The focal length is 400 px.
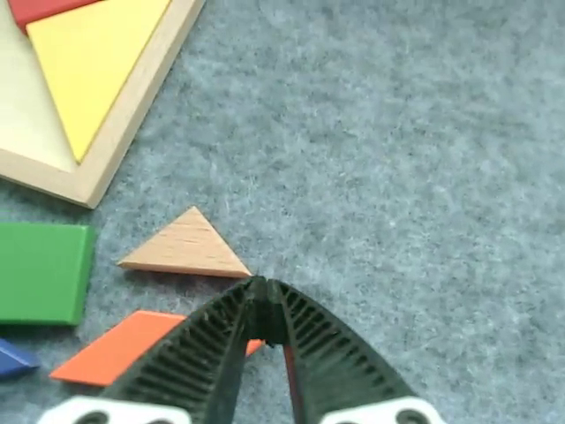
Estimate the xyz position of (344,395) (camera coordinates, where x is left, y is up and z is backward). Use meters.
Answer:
(-0.010, -0.036, -0.079)

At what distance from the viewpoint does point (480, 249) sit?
155 millimetres

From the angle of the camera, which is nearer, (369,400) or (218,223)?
(369,400)

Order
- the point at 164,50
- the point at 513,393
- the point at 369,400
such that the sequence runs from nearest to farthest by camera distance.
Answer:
the point at 369,400
the point at 513,393
the point at 164,50

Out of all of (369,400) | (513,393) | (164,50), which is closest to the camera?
(369,400)

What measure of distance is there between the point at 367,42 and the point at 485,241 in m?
0.101

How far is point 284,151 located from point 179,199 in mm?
46

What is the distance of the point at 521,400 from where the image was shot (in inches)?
5.51

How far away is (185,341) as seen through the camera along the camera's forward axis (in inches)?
3.68

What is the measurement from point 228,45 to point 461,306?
145 millimetres

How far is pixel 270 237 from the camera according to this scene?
15.3 centimetres

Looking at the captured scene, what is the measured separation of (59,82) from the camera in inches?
6.22

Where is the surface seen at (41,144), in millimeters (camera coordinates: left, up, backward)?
(99, 27, -157)

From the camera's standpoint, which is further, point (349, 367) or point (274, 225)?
point (274, 225)

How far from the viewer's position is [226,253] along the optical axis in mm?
142

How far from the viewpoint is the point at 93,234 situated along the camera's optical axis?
0.476ft

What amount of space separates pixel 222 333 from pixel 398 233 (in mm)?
85

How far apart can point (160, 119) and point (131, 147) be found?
0.016 m

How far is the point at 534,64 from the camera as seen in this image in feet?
0.600

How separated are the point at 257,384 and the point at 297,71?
12.8 centimetres

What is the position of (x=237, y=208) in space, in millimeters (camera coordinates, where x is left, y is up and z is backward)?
(21, 1, -155)

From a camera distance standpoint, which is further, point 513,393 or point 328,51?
point 328,51

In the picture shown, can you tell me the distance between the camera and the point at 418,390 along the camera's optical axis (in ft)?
0.457
